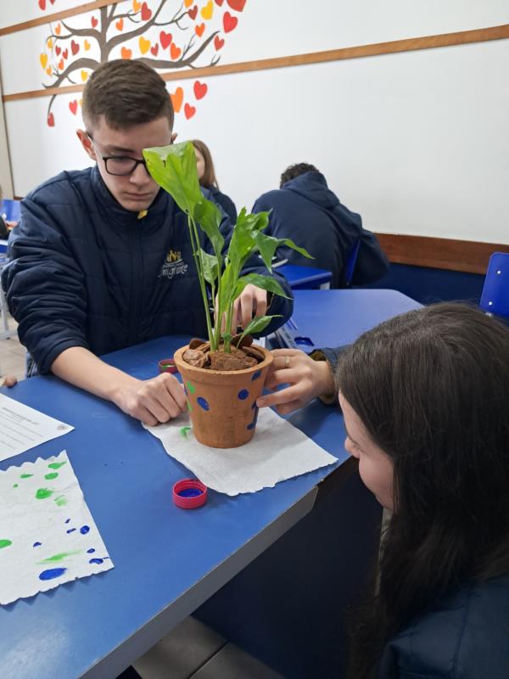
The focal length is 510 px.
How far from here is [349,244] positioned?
8.70ft

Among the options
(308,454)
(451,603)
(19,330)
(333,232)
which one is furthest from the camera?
(333,232)

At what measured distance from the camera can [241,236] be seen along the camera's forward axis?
72 cm

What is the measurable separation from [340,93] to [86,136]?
243 centimetres

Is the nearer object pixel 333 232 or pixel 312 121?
pixel 333 232

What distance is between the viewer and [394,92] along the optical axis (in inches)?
114

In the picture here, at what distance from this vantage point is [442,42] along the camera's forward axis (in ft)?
8.79

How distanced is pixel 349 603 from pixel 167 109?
1224mm

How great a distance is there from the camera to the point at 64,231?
1146 millimetres

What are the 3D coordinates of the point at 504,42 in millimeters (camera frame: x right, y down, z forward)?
(1232, -1466, 2502)

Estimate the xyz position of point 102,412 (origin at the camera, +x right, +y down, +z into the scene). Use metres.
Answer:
(-0.27, 0.13, 0.90)

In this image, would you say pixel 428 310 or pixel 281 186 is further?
pixel 281 186

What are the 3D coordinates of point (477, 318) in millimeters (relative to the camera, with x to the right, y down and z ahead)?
(252, -23, 573)

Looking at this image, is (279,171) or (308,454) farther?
(279,171)

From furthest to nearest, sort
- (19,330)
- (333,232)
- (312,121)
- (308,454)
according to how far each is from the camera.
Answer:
1. (312,121)
2. (333,232)
3. (19,330)
4. (308,454)

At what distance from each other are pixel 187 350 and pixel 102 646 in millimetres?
453

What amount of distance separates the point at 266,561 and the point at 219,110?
11.1 ft

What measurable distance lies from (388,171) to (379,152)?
0.13 m

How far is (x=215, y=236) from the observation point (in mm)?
760

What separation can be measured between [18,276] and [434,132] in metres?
2.51

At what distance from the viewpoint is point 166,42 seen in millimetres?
3941

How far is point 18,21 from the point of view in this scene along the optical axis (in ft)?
16.8

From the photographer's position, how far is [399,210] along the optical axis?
10.0ft
